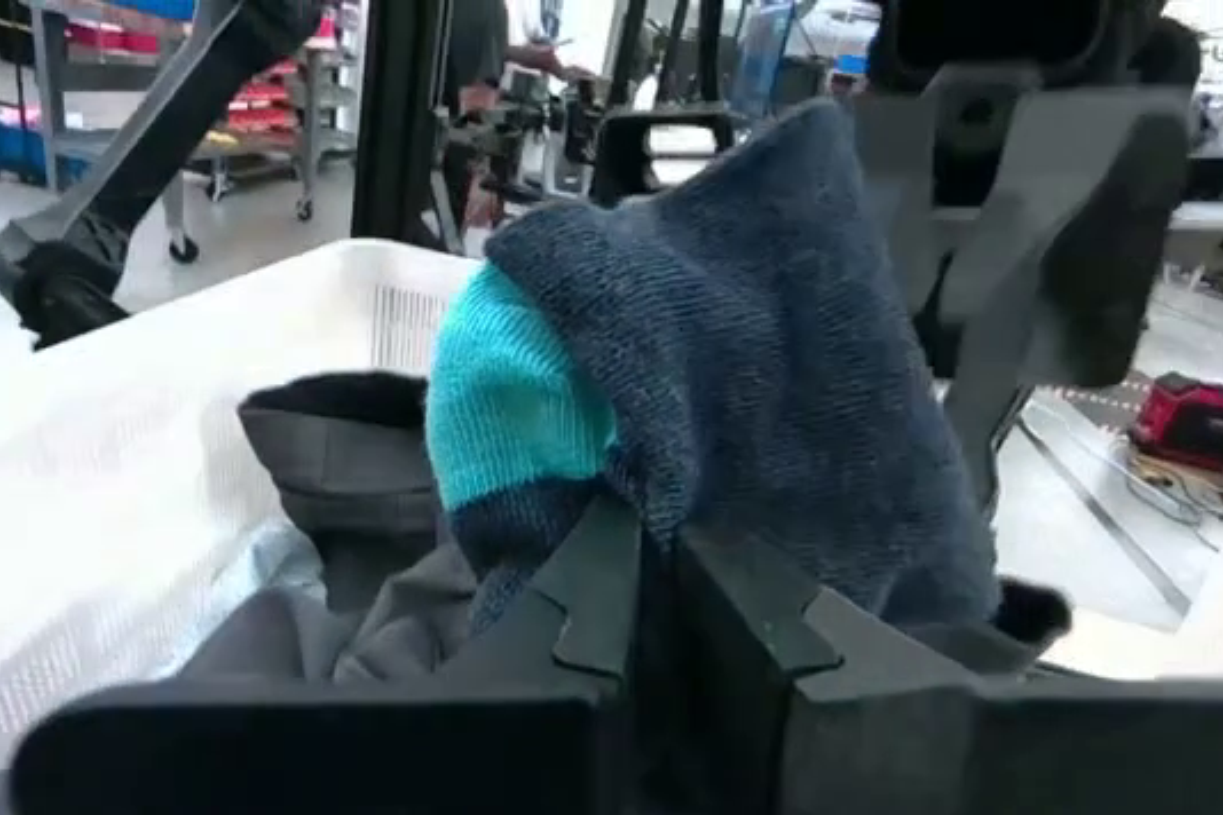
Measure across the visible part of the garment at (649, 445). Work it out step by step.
True size: about 7.2 cm
Opposite edges: (450, 514), (918, 354)
Size in the image = sqrt((918 - 450)^2 + (514 - 354)^2) = 495 px
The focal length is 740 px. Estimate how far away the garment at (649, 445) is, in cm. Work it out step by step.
Distance from the camera = focal length * true size / size in the image = 740 * 7.2 / 495 = 10.8 cm
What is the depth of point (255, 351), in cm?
33.3
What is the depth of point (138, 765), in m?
0.033
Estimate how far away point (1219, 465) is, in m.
3.242
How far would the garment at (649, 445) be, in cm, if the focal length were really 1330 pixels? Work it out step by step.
Distance from the camera = focal length * true size / size in the image = 1330 * 7.2 / 495 = 19.3 cm
